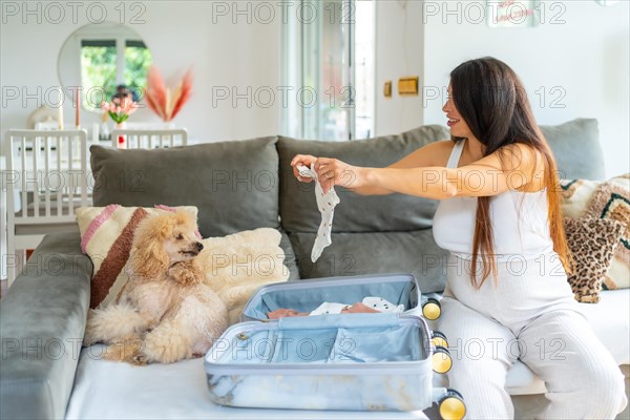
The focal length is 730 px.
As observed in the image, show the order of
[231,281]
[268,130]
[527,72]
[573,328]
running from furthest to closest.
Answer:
[268,130], [527,72], [231,281], [573,328]

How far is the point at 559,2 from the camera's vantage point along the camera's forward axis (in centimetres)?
320

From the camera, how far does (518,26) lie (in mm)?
3182

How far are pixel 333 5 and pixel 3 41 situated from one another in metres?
3.11

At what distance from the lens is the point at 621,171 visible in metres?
3.37

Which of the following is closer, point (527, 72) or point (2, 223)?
point (527, 72)

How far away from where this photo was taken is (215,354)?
162 cm

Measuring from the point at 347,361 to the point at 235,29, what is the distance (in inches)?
198

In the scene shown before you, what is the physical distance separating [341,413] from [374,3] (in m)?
2.70

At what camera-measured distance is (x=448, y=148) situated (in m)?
2.12

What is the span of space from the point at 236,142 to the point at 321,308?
2.45 ft

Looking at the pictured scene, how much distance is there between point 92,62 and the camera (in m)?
6.17

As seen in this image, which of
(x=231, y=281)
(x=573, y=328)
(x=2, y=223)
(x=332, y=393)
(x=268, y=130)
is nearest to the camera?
(x=332, y=393)

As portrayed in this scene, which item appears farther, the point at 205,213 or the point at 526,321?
the point at 205,213

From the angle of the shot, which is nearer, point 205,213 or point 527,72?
point 205,213

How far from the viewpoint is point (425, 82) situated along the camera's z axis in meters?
3.13

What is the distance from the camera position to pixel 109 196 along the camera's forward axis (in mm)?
2314

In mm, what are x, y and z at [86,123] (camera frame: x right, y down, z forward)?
(-1931, -733, 6152)

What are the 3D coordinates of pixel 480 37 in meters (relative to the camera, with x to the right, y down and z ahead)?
(0.72, -0.75, 3.15)

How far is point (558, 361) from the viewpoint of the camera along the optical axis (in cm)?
178

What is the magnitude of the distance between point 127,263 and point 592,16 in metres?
2.36

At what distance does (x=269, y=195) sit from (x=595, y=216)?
109cm

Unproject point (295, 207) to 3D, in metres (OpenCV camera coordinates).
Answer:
(-0.07, -0.01, 2.45)
